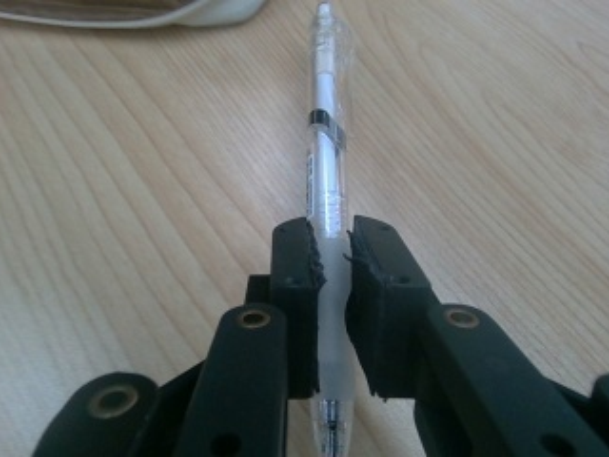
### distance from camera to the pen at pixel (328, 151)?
101 mm.

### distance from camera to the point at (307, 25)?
178 mm.

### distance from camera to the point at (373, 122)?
157 mm.

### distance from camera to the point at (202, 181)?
150 mm.

